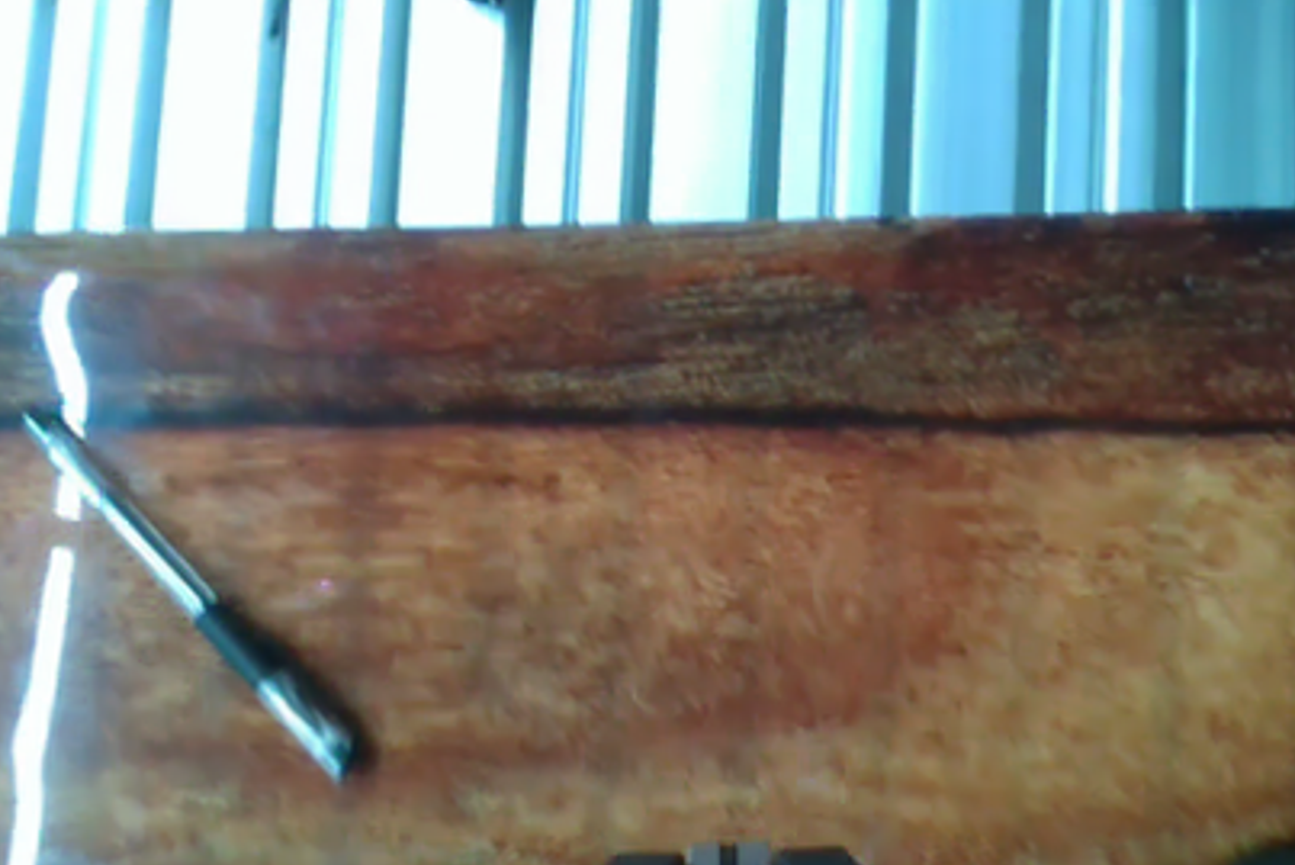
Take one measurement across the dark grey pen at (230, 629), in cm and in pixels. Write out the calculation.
Physical size ≈ 14.6 cm
Edges: (32, 412), (348, 759)
Size in pixels = √((348 − 32)² + (759 − 412)²) = 469 px
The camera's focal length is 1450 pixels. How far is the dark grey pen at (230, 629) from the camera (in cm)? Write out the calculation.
Distance = focal length × physical size / size in pixels = 1450 × 14.6 / 469 = 45.1 cm
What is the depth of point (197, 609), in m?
0.438
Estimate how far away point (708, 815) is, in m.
0.418
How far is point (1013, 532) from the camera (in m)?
0.417
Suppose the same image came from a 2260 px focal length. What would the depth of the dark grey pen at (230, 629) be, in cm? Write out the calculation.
Distance = focal length × physical size / size in pixels = 2260 × 14.6 / 469 = 70.4 cm
